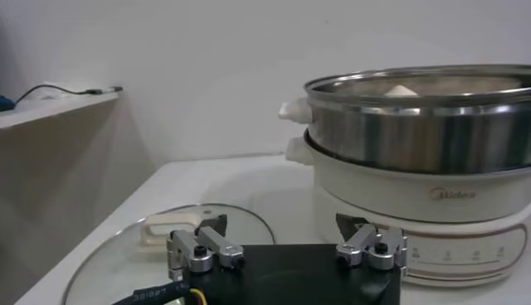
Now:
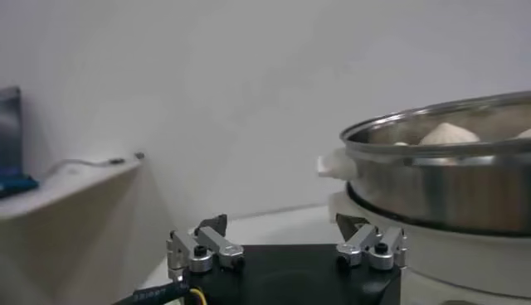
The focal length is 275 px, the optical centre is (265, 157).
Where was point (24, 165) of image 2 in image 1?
out of view
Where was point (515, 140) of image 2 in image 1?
[442, 96]
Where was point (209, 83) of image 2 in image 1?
[193, 19]
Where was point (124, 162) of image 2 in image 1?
[102, 93]
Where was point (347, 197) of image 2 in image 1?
[307, 140]
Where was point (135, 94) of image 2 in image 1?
[114, 22]
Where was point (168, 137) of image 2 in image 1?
[148, 73]
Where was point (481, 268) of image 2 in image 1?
[397, 201]
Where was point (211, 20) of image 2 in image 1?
out of view
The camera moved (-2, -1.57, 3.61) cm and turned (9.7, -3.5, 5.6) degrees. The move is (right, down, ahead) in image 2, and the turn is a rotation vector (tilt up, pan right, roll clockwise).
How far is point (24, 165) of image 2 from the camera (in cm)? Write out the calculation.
Match in image 1: out of view, so can't triangulate
Depth ≈ 79.6 cm
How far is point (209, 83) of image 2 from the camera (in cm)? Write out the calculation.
Match in image 1: (193, 19)
Lens distortion: small
Corrected for the turn = (193, 19) rotated by (-9.7, 3.5, -5.6) degrees = (205, 81)
Parallax in x = 205 - 209 = -4 px, too small to triangulate
Depth ≈ 68.1 cm
